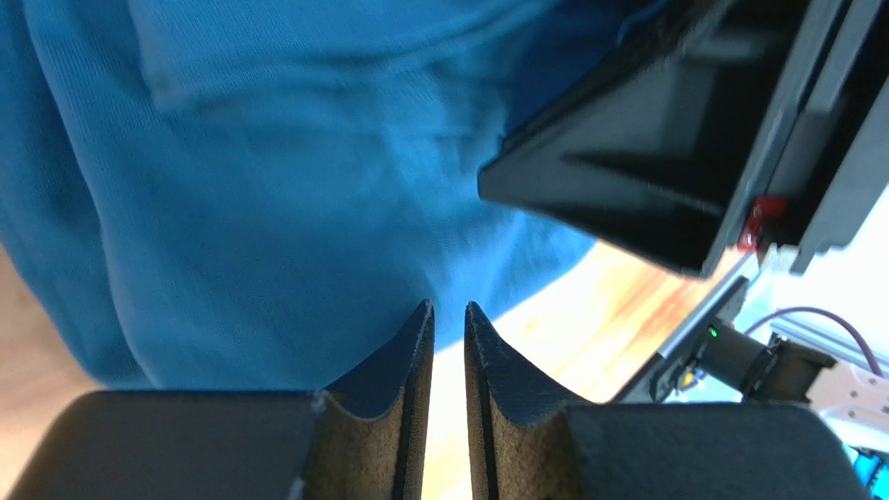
How far forward, along the gripper's axis, is the blue cloth at x=248, y=141 from the tips of the jaws? 2.9 centimetres.
Please report the left/right offset of the blue cloth at x=248, y=141 from the gripper. 6.0 centimetres left.
